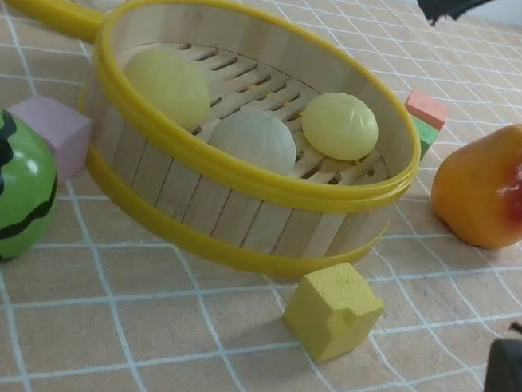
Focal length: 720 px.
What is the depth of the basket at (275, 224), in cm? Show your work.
Actual size: about 19.5 cm
Opposite edges: (94, 64), (391, 213)
Size in pixels = sqrt((391 - 94)^2 + (213 - 64)^2) = 332 px
Depth = focal length * actual size / size in pixels = 720 * 19.5 / 332 = 42.3 cm
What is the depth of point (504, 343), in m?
0.111
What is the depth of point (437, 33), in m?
0.937
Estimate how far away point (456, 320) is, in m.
0.458
